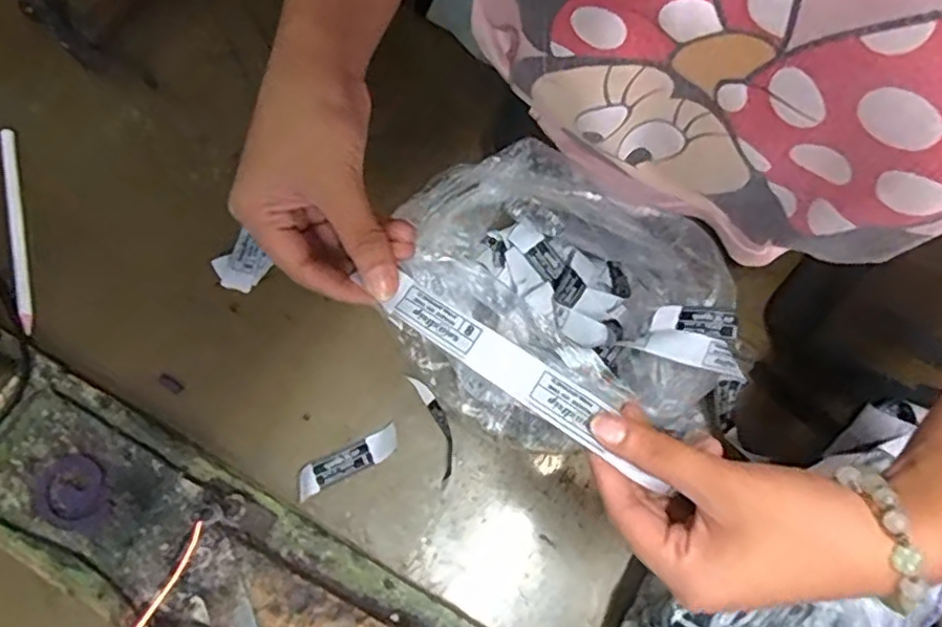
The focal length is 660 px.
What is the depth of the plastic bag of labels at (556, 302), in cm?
43.8
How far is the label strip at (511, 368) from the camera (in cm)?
30.7
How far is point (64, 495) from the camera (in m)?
0.423
